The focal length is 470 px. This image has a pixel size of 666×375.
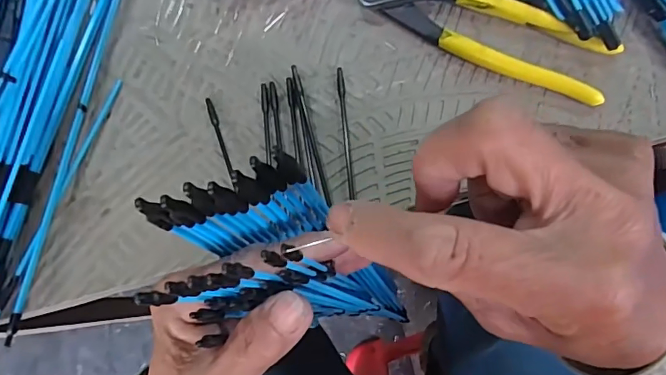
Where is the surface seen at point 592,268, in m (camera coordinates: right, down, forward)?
(0.066, 0.021, 0.111)

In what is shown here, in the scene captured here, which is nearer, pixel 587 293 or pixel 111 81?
pixel 587 293

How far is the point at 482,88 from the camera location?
29.2cm

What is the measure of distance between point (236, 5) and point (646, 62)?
272 mm

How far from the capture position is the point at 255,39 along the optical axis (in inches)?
12.90

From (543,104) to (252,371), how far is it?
22.6cm

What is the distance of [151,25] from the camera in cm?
34.4

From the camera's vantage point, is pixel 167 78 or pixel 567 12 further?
pixel 167 78

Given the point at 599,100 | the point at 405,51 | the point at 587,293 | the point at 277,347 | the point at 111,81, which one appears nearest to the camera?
the point at 587,293

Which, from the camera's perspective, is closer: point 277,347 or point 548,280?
point 548,280

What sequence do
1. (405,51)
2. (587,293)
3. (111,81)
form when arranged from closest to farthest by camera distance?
(587,293)
(405,51)
(111,81)

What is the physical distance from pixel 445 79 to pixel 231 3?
0.16 meters

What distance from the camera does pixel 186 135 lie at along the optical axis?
32.3 cm

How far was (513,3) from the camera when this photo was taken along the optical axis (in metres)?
0.28

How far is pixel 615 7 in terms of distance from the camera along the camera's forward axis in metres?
0.27

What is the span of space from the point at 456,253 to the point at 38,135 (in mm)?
297

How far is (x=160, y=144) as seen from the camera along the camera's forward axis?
1.063ft

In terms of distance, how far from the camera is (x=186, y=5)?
1.128ft

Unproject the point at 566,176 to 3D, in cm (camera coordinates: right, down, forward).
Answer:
(6.1, -0.3, 11.6)

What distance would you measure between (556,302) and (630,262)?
0.02 meters

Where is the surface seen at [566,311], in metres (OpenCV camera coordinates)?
(0.061, 0.032, 0.114)

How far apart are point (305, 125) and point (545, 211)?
198mm

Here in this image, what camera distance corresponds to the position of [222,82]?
324mm
